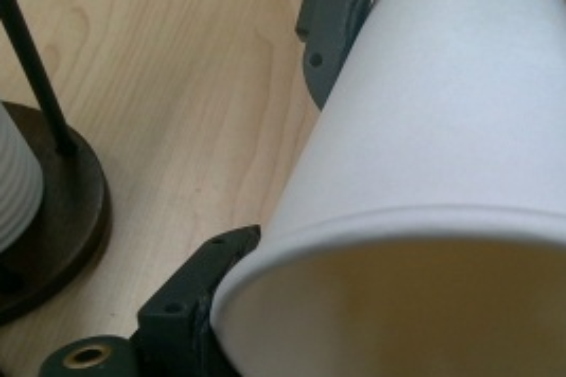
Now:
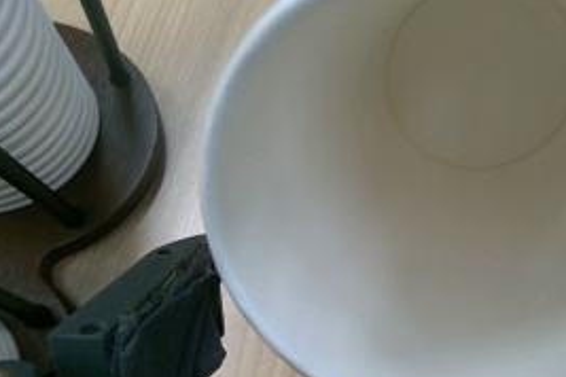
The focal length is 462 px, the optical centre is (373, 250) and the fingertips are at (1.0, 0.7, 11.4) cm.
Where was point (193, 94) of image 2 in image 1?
[142, 161]
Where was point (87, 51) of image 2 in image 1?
[34, 127]
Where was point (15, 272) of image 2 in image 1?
out of view
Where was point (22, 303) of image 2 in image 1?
out of view
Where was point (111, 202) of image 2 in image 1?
[53, 266]
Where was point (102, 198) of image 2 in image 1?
[44, 263]
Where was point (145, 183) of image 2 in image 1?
[89, 247]
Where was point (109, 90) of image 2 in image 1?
[54, 160]
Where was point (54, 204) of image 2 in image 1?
out of view
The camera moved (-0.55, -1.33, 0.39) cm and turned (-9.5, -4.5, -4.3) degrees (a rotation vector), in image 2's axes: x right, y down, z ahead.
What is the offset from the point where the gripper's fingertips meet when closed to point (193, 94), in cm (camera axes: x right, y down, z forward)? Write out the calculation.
Match in image 1: (142, 161)
Lens distortion: small
With the camera's turn undone = (142, 161) rotated by (9.5, 4.5, 4.3) degrees = (186, 67)
Shift in y = 67 − 94 = -27 px
Pixels from centre = 67 − 250 = -183 px
Depth = (focal length × move down − pixels from centre × move ahead) / shift = (462 × (-1.33) − (-183) × 0.39) / (-27) = (-614.46 − (-71.37)) / (-27) = -543.09 / (-27) = 20.1 cm
Right of the camera = (x − centre x) × depth / focal length = (193 − 373) × 20.1 / 462 = -7.8 cm
Down from the camera = (y − centre y) × depth / focal length = (94 − 250) × 20.1 / 462 = -6.8 cm
From the fingertips = (right, down, depth) − fingertips = (-7.8, -6.8, 20.1) − (1.0, 0.7, 11.4) = (-8.8, -7.5, 8.7) cm
Between the fingers? no
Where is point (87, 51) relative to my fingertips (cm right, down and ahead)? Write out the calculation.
Match in image 1: (34, 127)
Lens distortion: small
With the camera's turn undone = (34, 127) rotated by (9.5, 4.5, 4.3) degrees = (81, 25)
Shift in y = 25 − 51 = -26 px
Pixels from centre = 25 − 250 = -225 px
Depth = (focal length × move down − pixels from centre × move ahead) / shift = (462 × (-1.33) − (-225) × 0.39) / (-26) = (-614.46 − (-87.75)) / (-26) = -526.71 / (-26) = 20.3 cm
Right of the camera = (x − centre x) × depth / focal length = (87 − 373) × 20.3 / 462 = -12.6 cm
Down from the camera = (y − centre y) × depth / focal length = (51 − 250) × 20.3 / 462 = -8.7 cm
From the fingertips = (right, down, depth) − fingertips = (-12.6, -8.7, 20.3) − (1.0, 0.7, 11.4) = (-13.6, -9.4, 8.9) cm
Between the fingers? no
